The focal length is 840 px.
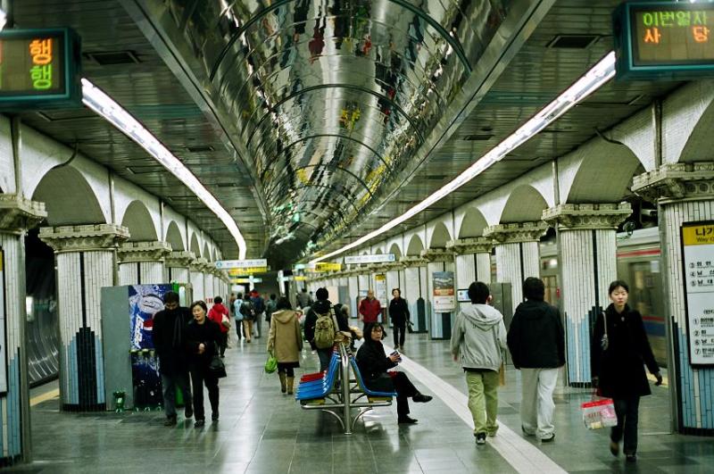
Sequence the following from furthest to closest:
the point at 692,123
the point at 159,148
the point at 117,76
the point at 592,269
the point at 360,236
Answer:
1. the point at 360,236
2. the point at 592,269
3. the point at 159,148
4. the point at 692,123
5. the point at 117,76

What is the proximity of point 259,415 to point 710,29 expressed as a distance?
7454 mm

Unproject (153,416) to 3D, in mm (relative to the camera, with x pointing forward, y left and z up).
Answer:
(11492, 2795, -2458)

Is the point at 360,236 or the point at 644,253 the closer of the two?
the point at 644,253

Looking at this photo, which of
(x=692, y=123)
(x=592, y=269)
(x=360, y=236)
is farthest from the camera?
(x=360, y=236)

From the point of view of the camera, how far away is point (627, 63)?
5676mm

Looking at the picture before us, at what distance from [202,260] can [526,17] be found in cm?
2136

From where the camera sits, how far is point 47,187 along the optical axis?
12227 mm

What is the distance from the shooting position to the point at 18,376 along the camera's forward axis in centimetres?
866

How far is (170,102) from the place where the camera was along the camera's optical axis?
8477 mm

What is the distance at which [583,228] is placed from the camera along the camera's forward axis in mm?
13648

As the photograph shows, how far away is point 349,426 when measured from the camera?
9.31 metres

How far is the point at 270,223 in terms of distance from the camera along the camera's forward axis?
2694 cm

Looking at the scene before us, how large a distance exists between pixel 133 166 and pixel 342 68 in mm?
3766

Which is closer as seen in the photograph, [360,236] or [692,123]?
[692,123]

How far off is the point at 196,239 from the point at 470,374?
17826 mm

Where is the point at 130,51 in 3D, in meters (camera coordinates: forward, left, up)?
(6.69, 1.81, 1.48)

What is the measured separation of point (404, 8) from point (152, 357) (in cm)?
599

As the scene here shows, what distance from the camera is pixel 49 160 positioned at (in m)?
10.4

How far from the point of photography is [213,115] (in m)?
9.30

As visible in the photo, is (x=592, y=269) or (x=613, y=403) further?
(x=592, y=269)

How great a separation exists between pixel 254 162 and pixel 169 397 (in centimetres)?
740

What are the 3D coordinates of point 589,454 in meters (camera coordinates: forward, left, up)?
(7.81, -2.17, -2.03)
